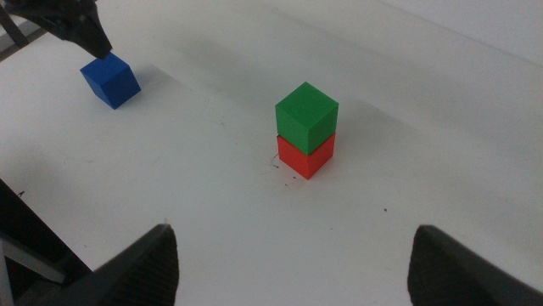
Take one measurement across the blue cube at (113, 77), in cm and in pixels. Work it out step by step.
Actual size ≈ 6.8 cm
Endpoints: (93, 92), (130, 67)
Size in pixels = √((130 - 93)² + (92 - 67)²) = 45 px
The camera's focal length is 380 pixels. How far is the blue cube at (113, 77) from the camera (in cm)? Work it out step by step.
Depth = focal length · actual size / size in pixels = 380 · 6.8 / 45 = 57.4 cm
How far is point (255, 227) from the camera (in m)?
0.451
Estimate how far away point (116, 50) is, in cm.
64.1
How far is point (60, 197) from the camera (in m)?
0.491
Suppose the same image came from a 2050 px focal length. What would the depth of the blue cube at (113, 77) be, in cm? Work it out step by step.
Depth = focal length · actual size / size in pixels = 2050 · 6.8 / 45 = 309.8 cm
